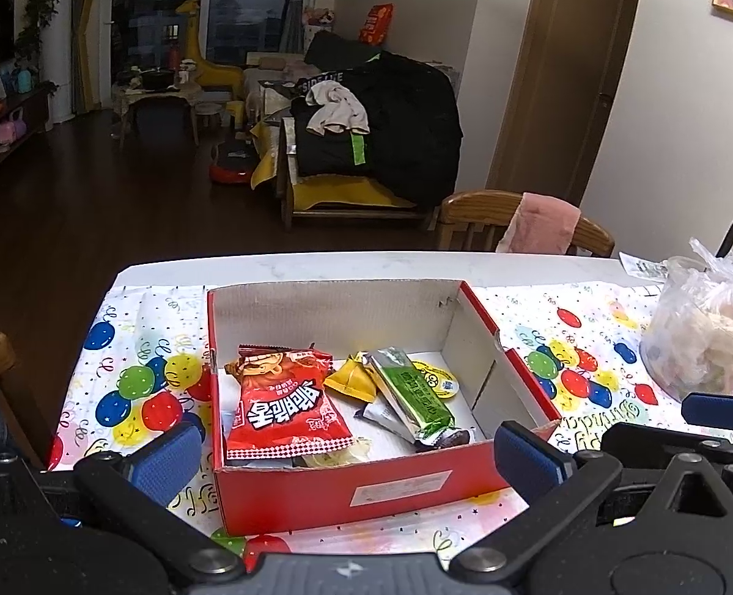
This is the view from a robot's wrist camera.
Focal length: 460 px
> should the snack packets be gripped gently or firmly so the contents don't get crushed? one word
gently
> Which is nearer in depth, the point located at (354, 493) or point (381, 181)?
The point located at (354, 493).
> Say the depth of point (32, 324). No need to be exact.
145 centimetres.
> Camera-to-point located at (568, 338) range? No need to be exact.
64 centimetres.
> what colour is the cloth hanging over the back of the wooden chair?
light pink
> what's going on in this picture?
a gripper is facing an open box of packaged snacks on a table with a balloon-print birthday cover, with a dim living room behind it.
